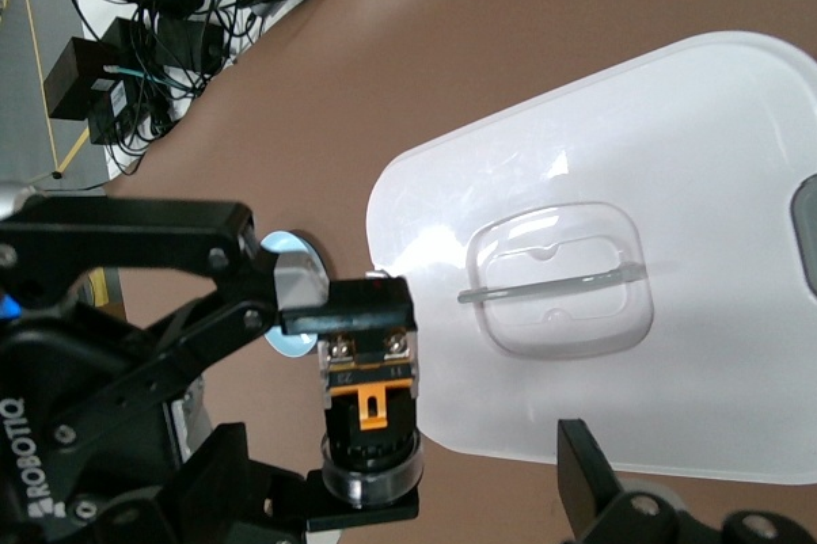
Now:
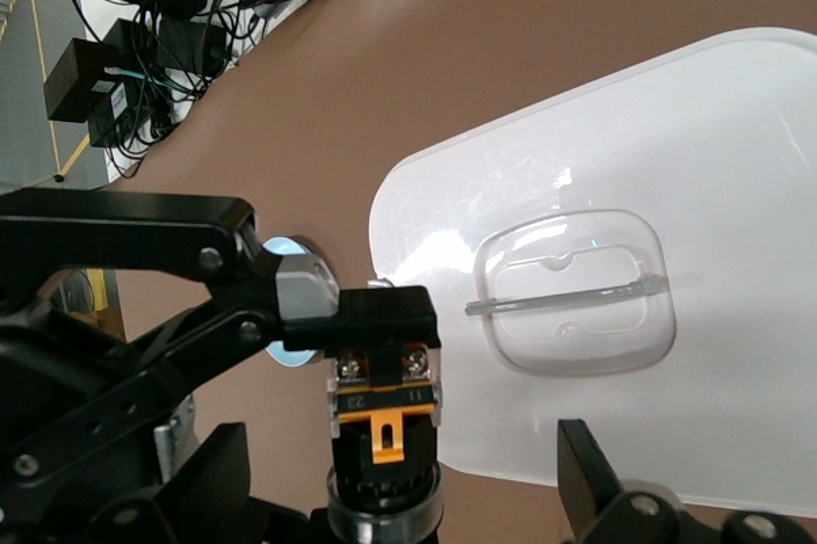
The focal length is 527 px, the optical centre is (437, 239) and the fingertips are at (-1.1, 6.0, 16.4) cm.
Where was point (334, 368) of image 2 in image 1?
[325, 349]
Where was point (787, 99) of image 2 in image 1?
[752, 100]
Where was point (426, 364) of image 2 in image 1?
[405, 344]
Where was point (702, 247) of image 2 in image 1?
[676, 237]
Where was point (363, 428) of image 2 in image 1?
[351, 399]
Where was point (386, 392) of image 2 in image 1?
[371, 369]
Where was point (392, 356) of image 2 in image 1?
[376, 338]
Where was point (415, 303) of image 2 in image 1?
[395, 292]
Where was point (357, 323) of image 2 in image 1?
[345, 310]
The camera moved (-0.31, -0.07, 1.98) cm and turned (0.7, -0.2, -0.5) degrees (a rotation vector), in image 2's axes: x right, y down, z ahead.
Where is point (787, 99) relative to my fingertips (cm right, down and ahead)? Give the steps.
In image 1: (752, 100)
Lens distortion: small
Corrected for the turn = (752, 100) rotated by (-0.7, 0.2, 0.5) degrees = (755, 109)
Shift in x = 755 - 787 = -32 px
Pixels from centre = 755 - 437 = 318 px
Depth = (focal length · move right - pixels from centre · move ahead) / shift = (527 · (-0.31) - 318 · 1.98) / (-32) = (-163.37 - 629.64) / (-32) = -793.01 / (-32) = 24.8 cm
Right of the camera ≈ 16.7 cm
Down from the camera ≈ -6.7 cm
Offset = (right, down, depth) - fingertips = (16.7, -6.7, 24.8) - (-1.1, 6.0, 16.4) = (17.8, -12.7, 8.4) cm
Between the fingers? no
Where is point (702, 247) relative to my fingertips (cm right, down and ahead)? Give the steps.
In image 1: (676, 237)
Lens distortion: small
Corrected for the turn = (676, 237) rotated by (-0.7, 0.2, 0.5) degrees = (678, 246)
Shift in x = 678 - 702 = -24 px
Pixels from centre = 678 - 437 = 241 px
Depth = (focal length · move right - pixels from centre · move ahead) / shift = (527 · (-0.31) - 241 · 1.98) / (-24) = (-163.37 - 477.18) / (-24) = -640.55 / (-24) = 26.7 cm
Right of the camera = (x - centre x) · depth / focal length = (702 - 437) · 26.7 / 527 = 13.4 cm
Down from the camera = (y - centre y) · depth / focal length = (247 - 239) · 26.7 / 527 = 0.4 cm
Offset = (right, down, depth) - fingertips = (13.4, 0.4, 26.7) - (-1.1, 6.0, 16.4) = (14.5, -5.6, 10.3) cm
Between the fingers? no
